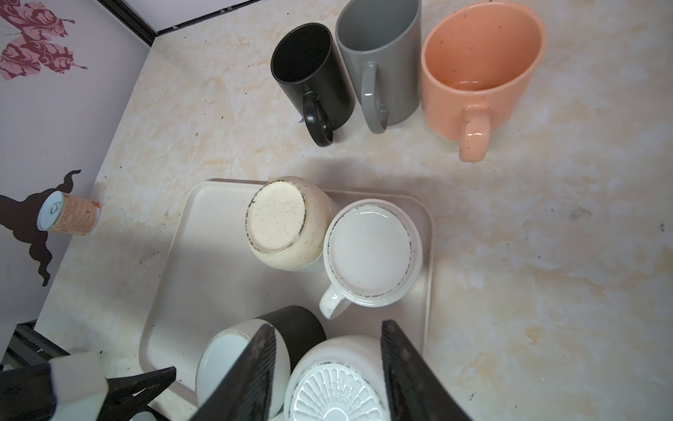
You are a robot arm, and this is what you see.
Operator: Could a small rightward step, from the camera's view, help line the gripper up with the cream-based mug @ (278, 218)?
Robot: No.
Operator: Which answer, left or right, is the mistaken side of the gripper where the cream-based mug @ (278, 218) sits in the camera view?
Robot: Right.
